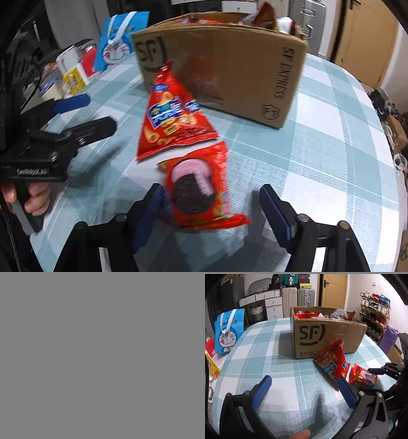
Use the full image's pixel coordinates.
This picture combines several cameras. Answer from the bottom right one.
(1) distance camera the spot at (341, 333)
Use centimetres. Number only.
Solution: 16.4
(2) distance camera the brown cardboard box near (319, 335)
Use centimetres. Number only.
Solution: 16.2
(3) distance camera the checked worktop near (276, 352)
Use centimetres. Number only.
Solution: 22.7
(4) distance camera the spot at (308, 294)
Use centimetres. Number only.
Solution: 127.6
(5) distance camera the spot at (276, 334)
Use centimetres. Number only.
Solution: 31.2
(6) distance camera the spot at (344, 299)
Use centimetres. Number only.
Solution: 185.6
